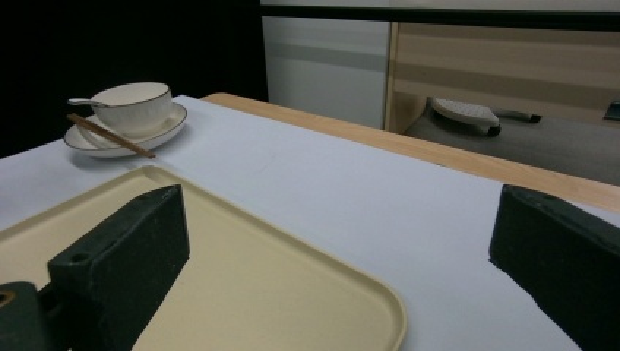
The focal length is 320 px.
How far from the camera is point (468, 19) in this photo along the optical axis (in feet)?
3.069

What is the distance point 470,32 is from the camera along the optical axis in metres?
1.162

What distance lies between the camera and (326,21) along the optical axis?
4.827ft

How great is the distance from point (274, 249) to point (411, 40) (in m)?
1.262

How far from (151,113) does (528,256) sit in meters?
0.500

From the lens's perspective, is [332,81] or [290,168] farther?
[332,81]

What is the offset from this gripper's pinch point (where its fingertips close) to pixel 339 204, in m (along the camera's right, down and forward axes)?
(0.025, 0.025, 0.240)

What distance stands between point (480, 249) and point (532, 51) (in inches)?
44.09

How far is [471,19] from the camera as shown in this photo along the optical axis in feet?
3.059

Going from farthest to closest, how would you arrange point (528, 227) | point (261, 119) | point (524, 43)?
point (524, 43) > point (261, 119) > point (528, 227)

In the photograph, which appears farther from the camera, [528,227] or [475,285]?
[475,285]

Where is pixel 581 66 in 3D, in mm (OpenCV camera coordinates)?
(889, -355, 1032)

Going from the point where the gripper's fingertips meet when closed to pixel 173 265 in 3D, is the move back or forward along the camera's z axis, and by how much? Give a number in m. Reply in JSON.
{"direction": "back", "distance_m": 0.031}

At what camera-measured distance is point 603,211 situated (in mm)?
323

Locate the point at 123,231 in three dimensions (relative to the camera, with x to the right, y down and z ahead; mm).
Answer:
(-38, 12, 64)

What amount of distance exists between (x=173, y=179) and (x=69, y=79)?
2.740 ft

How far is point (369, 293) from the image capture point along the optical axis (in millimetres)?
251

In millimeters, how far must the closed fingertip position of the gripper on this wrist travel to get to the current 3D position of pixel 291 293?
170

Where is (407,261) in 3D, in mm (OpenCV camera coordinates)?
(86, 76, 280)

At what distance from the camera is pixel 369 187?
374 millimetres

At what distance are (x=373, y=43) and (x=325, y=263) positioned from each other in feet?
4.378

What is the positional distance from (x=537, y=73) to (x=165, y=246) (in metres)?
1.376

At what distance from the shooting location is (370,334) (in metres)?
0.224

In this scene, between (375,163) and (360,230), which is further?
(375,163)

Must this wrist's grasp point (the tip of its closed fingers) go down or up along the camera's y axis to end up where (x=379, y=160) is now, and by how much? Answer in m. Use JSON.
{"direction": "up", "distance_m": 0.027}

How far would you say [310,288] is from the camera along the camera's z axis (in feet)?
0.846

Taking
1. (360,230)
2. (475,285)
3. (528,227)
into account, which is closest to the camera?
(528,227)
